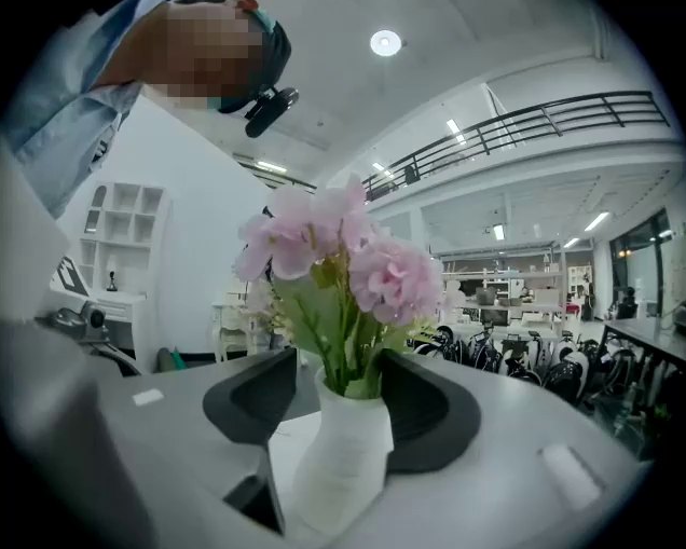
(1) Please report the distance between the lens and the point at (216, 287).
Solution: 1.50 meters
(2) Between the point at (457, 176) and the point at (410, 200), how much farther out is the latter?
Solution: 0.75 meters
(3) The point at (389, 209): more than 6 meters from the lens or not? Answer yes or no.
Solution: No
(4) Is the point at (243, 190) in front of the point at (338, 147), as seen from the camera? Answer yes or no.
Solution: Yes
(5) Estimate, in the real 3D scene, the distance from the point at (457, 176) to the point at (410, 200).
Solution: 0.90 meters
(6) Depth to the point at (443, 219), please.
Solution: 2.91 meters
